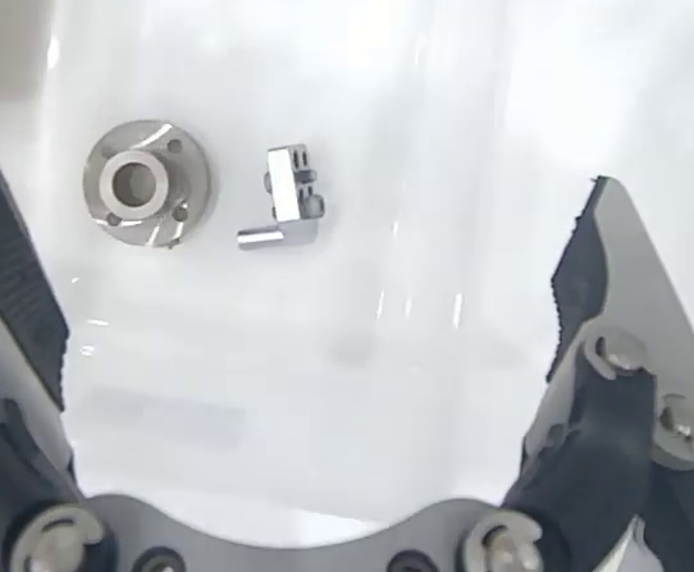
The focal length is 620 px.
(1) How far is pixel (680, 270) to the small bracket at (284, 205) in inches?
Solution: 7 in
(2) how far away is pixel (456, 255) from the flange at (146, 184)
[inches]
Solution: 5 in
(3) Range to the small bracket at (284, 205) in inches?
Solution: 10 in
